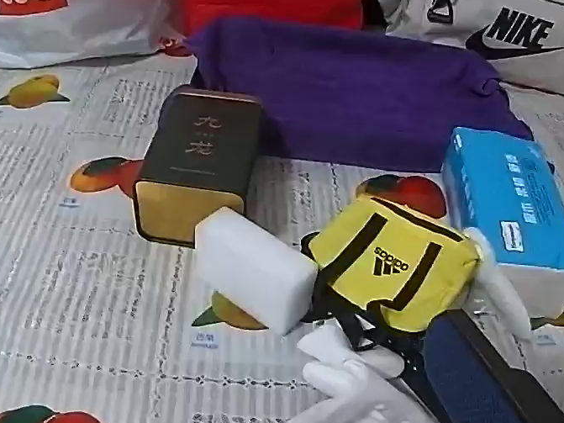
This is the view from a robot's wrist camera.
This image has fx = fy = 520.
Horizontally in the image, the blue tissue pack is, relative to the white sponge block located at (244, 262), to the right.
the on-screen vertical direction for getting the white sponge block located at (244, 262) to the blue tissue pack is up
